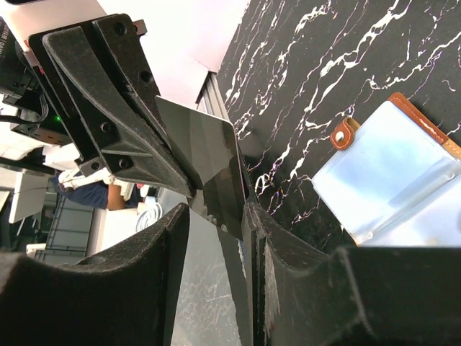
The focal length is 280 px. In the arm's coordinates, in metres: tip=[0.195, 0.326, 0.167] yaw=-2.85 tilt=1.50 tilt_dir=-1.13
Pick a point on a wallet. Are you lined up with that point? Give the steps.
Wallet: pixel (390, 180)
Where the gripper would land if lowered straight down: (229, 210)
Error right in the picture ≈ 0.020 m
Error up in the picture ≈ 0.039 m
Picture right, in the arm's axes = (cos(yaw), sin(yaw)) = (cos(-2.85), sin(-2.85)) = (-0.958, -0.287)
Picture up, in the arm's axes = (-sin(yaw), cos(yaw)) = (0.287, -0.958)
Move = error right * picture right + error up * picture up = 0.020 * (-0.958, -0.287) + 0.039 * (0.287, -0.958) = (-0.008, -0.043) m
New position = tip + move = (0.195, 0.326) + (-0.008, -0.043) = (0.187, 0.283) m
Length of the move = sqrt((-0.008)^2 + (-0.043)^2) = 0.044 m
Lined up (within 0.02 m)? 0.044 >= 0.02, so no
